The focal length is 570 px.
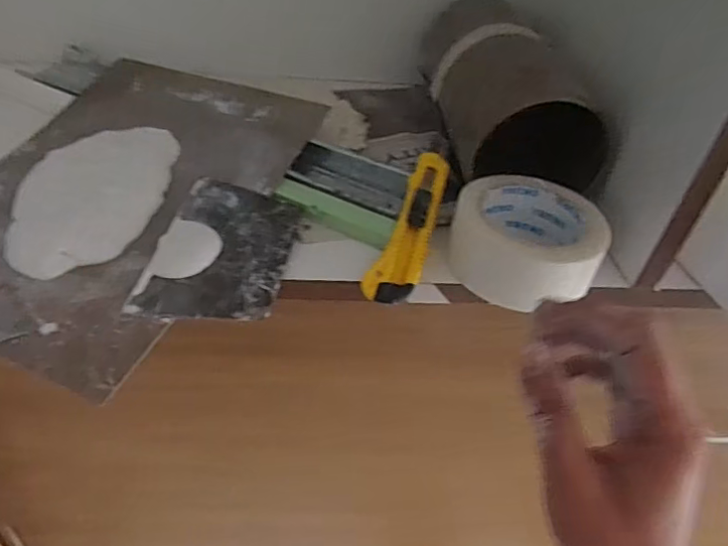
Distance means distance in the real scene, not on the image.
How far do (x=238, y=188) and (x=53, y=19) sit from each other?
423 millimetres

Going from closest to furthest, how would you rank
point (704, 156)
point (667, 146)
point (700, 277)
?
point (704, 156)
point (667, 146)
point (700, 277)

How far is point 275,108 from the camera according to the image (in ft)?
1.750

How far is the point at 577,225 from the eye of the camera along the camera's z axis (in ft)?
1.454

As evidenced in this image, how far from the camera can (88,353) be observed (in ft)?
1.147

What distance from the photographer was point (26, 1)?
2.130ft

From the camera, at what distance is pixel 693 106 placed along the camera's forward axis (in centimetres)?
38.9

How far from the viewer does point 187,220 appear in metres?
0.436

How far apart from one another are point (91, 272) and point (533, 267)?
311 millimetres

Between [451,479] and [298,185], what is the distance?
655 millimetres

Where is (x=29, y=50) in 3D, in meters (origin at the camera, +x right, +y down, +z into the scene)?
(-0.401, -0.266, 0.662)

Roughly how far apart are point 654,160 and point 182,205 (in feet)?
1.174

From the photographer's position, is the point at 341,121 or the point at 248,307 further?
the point at 341,121

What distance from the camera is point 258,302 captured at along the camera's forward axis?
393mm

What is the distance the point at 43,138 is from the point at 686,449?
535mm

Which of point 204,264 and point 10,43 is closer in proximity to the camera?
point 204,264

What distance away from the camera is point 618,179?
464 millimetres

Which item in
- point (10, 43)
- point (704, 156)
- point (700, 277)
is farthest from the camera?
point (10, 43)

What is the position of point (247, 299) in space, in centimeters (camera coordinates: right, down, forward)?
(-8.2, 1.9, 39.3)

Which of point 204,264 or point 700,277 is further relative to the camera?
point 700,277

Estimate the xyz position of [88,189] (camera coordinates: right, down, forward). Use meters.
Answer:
(-0.222, -0.067, 0.446)

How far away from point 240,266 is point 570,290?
9.33 inches

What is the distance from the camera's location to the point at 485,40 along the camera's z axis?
52.4 cm
